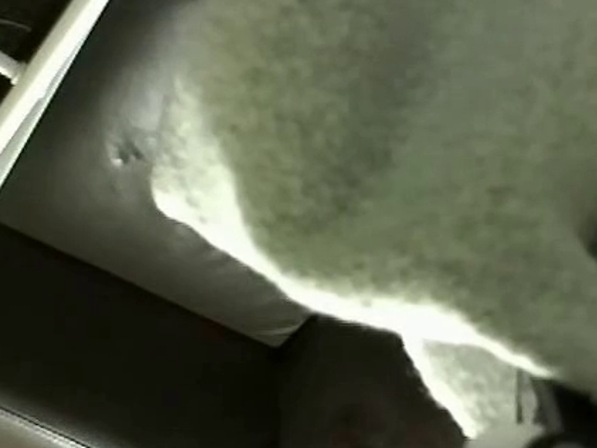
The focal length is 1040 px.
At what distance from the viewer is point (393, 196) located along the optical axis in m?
0.153

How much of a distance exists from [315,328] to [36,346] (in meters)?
0.389

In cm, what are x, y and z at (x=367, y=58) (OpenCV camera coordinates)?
(1.1, -2.4, 15.7)

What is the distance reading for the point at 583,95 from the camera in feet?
0.489

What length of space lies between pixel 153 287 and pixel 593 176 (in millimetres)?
1370

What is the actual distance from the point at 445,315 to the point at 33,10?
64.59 inches

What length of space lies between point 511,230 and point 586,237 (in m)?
0.012

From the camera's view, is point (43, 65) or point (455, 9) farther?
point (43, 65)

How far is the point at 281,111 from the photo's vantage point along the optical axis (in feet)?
0.511

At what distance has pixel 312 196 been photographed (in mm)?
155

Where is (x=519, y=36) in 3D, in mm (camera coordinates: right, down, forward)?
(33, -28, 153)

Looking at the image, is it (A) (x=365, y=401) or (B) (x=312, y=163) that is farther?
(A) (x=365, y=401)

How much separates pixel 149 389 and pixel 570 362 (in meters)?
1.326

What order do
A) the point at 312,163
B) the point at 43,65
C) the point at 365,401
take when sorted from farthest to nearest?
the point at 365,401
the point at 43,65
the point at 312,163

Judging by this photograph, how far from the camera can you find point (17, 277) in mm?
1412

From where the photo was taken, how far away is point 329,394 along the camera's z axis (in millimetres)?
1439

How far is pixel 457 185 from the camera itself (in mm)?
149

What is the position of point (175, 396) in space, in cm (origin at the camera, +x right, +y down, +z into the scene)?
(-16.8, 23.8, 144.2)

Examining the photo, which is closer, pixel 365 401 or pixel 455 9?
pixel 455 9

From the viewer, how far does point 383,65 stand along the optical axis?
157mm

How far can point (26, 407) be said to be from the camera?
4.342 feet

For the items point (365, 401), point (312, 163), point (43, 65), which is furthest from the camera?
point (365, 401)

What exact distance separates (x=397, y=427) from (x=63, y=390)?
0.431m
